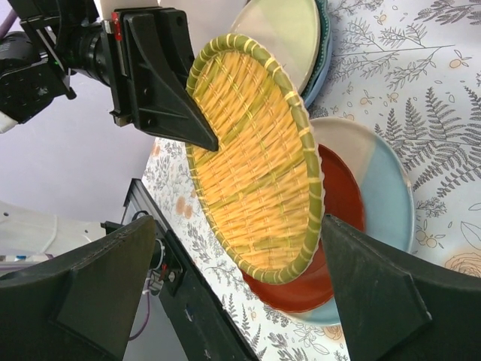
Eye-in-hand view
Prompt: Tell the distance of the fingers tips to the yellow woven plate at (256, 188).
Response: 0.074 m

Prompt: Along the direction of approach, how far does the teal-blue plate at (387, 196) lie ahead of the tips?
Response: 0.071 m

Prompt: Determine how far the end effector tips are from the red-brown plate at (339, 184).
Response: 0.160 m

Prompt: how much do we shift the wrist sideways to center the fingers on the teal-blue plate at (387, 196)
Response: right by 0.125 m

